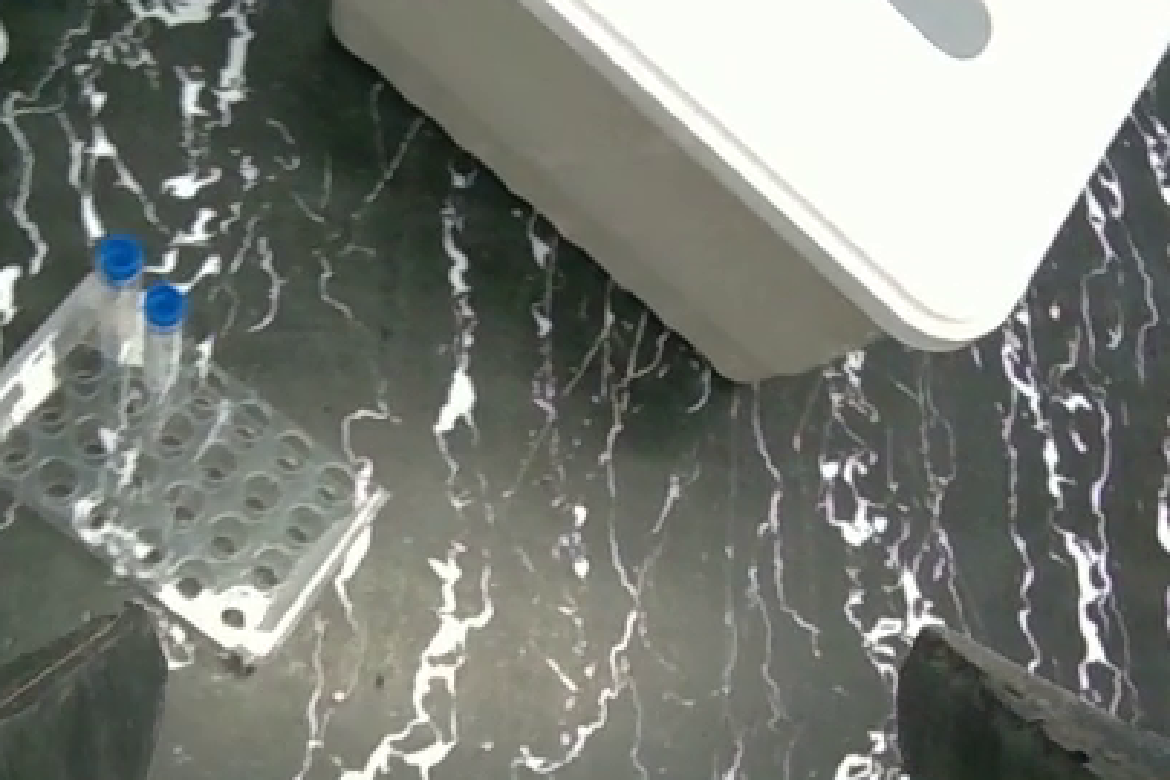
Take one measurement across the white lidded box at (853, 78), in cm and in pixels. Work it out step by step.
Actual span ≈ 29.4 cm
Edges: (391, 78), (1148, 78)
Apparent span = 1148 - 391 = 757 px
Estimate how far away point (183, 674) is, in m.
0.452
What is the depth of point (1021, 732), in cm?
11.0
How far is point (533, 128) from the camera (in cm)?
47.5
